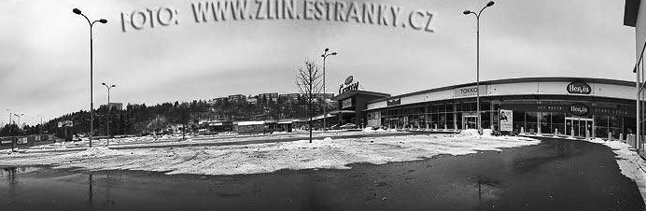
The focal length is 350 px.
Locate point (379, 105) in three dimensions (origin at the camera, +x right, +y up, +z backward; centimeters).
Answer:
(1129, -9, -6997)

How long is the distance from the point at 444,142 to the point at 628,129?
20847 millimetres

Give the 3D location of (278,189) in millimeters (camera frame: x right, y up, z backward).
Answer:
(-1062, -2026, -8401)

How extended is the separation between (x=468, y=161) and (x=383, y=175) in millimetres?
5155

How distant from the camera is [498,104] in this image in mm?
43522

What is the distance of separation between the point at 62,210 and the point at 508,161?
14.0 meters

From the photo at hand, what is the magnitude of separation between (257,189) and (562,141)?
86.8ft

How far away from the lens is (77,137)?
70.2 m

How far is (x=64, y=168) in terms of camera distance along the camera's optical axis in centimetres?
1403

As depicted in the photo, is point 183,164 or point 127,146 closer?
point 183,164

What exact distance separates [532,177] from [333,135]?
26.5 metres

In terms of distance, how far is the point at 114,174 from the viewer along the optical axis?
1195 cm

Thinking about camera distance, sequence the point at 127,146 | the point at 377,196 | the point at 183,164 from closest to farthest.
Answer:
the point at 377,196, the point at 183,164, the point at 127,146

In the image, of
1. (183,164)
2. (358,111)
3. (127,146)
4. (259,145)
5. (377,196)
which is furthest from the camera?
(358,111)

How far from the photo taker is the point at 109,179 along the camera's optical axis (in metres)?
10.7

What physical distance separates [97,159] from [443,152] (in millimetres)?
17014

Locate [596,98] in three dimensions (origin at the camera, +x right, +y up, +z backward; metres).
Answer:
(26.99, 0.70, -34.69)

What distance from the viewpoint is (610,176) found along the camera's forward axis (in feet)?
32.3

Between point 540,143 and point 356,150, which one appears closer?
point 356,150

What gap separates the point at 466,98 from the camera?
155ft

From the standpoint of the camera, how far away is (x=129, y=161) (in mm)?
15601

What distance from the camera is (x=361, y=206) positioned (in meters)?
6.69

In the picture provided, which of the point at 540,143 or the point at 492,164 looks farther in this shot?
the point at 540,143
